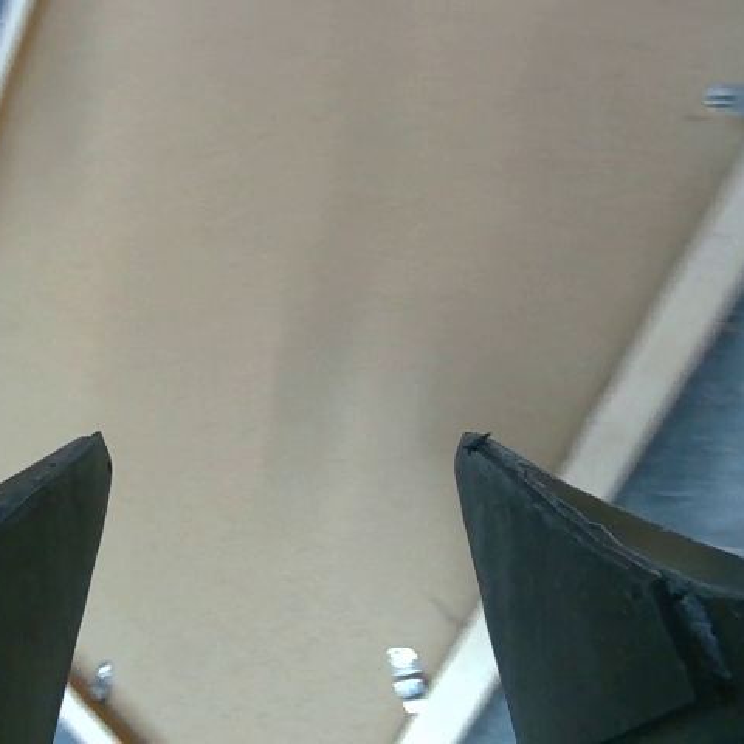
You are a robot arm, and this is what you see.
> closest to fingertips? the brown backing board @ 321,192 / the small metal clip @ 737,99
The brown backing board
